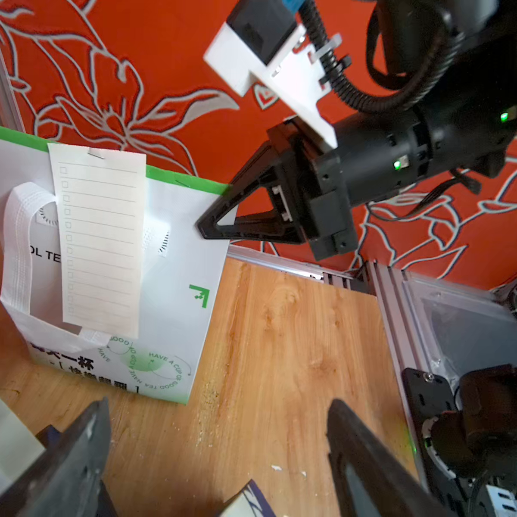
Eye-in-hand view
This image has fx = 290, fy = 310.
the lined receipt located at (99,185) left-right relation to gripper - Left
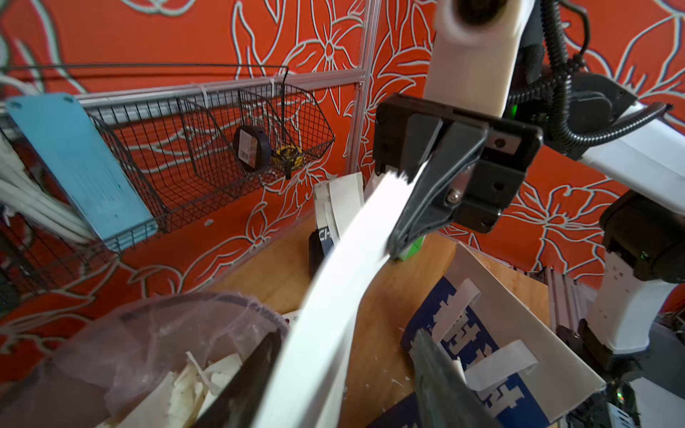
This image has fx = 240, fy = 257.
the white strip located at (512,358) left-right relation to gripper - Right
